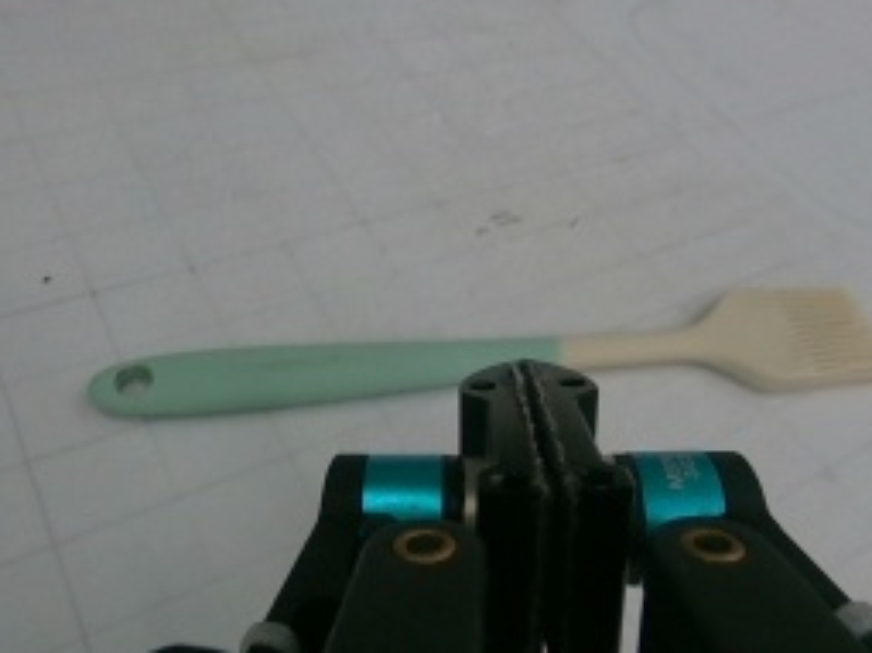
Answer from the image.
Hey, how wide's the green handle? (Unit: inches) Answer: 0.5 inches
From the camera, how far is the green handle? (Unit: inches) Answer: 6.4 inches
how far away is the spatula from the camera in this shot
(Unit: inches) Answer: 8.2 inches
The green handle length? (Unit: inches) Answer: 4.3 inches
